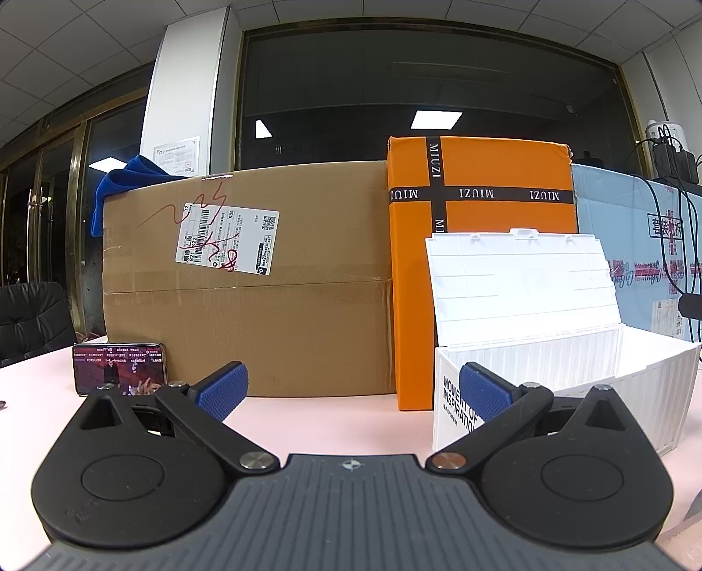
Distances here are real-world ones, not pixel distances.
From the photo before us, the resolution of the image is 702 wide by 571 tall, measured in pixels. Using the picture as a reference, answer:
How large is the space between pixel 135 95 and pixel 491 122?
3.650m

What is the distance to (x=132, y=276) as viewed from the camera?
14.67 inches

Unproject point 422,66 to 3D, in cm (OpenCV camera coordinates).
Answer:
(63.0, -196.8, 242.6)

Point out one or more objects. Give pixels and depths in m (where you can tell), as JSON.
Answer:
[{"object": "black chair", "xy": [31, 320]}, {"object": "phone", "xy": [118, 369], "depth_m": 0.353}, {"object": "white container-style storage box", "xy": [570, 374], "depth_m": 0.252}, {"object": "orange MIUZI box", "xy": [482, 185], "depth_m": 0.300}, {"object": "brown carton", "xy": [246, 281], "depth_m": 0.374}]

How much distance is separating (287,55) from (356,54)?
22.35 inches

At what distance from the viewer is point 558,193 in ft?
0.949

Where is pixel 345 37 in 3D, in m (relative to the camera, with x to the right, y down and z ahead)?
(-0.047, -1.908, 1.998)

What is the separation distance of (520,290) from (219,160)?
1.859 m

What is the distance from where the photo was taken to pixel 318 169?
36.7 centimetres

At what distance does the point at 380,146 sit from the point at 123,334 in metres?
3.429

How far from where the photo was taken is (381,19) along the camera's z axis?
1.824 m

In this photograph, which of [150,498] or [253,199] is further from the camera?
[253,199]

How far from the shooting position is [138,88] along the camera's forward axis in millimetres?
1926

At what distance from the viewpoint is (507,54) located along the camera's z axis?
204.9 cm

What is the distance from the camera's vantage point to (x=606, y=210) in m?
0.327

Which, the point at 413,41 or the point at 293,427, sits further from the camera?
the point at 413,41

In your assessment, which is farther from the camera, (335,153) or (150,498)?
(335,153)

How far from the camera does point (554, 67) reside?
6.755 ft
